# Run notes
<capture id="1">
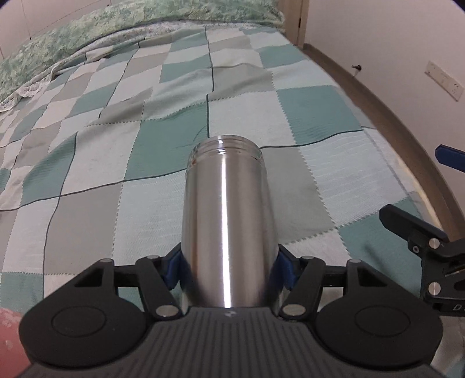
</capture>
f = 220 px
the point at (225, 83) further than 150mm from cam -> Yes.
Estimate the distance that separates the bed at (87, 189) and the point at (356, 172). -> 300mm.
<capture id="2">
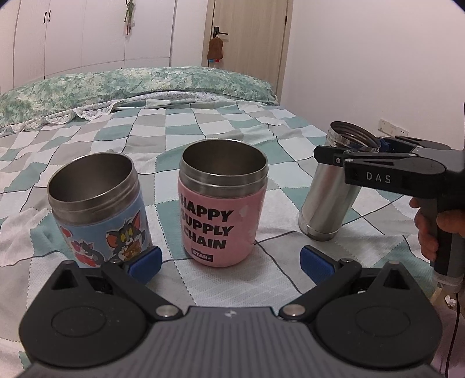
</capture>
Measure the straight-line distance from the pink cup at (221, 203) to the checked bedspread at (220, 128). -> 486mm.
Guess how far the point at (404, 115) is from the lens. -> 1023mm.
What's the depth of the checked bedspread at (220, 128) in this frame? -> 611mm.
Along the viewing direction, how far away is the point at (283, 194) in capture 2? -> 347mm.
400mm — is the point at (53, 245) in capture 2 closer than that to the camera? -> Yes.
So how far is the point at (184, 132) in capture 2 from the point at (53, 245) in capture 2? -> 459mm.
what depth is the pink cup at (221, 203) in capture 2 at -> 168mm.
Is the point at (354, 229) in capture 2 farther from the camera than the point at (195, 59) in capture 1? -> No.
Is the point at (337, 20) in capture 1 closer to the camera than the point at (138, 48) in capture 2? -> Yes.
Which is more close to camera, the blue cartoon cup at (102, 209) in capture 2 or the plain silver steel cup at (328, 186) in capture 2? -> The blue cartoon cup.
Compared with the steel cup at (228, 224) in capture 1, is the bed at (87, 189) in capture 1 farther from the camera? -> Yes.
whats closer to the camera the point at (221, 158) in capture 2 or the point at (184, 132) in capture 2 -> The point at (221, 158) in capture 2.
